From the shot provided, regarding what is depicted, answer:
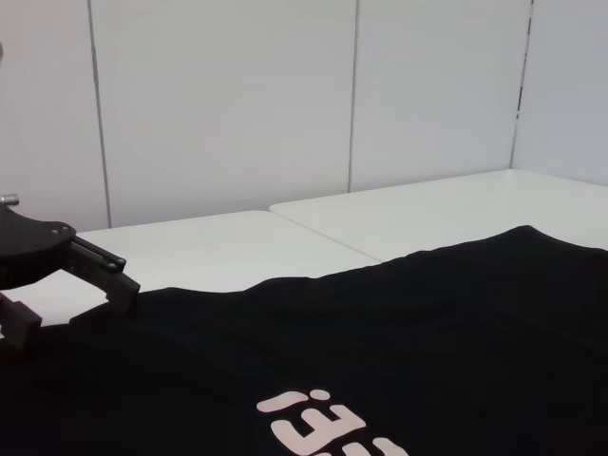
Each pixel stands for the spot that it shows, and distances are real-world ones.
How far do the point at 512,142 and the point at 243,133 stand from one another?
0.586 metres

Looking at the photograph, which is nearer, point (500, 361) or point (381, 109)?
point (500, 361)

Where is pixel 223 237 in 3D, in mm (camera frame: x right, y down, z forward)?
(-111, 12, 741)

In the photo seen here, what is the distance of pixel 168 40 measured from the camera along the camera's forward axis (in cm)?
79.4

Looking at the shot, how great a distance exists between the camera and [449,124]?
1078mm

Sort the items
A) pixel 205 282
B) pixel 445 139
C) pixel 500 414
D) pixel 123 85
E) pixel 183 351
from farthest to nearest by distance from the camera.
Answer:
pixel 445 139 → pixel 123 85 → pixel 205 282 → pixel 183 351 → pixel 500 414

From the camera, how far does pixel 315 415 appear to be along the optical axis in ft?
1.230

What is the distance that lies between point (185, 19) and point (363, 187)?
1.353 ft

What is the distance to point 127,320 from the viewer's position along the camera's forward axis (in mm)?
493

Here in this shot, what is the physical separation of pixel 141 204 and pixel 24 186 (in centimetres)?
15.3

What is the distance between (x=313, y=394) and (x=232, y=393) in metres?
0.055

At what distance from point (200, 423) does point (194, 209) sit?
0.554 meters

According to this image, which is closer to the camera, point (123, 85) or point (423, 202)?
point (123, 85)

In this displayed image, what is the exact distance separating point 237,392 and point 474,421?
158 millimetres

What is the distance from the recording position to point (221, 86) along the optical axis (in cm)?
84.8

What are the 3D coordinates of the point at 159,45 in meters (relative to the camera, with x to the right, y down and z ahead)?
(-0.205, -0.251, 0.790)

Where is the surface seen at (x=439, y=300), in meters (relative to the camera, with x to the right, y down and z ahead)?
(0.125, 0.069, 0.557)

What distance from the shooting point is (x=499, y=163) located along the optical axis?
3.854 ft

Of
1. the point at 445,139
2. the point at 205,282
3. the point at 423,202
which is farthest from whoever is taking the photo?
the point at 445,139

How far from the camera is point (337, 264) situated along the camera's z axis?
653 millimetres

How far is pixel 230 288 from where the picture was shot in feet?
1.909

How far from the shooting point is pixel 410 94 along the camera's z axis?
3.324 ft

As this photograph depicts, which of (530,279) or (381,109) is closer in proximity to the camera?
(530,279)
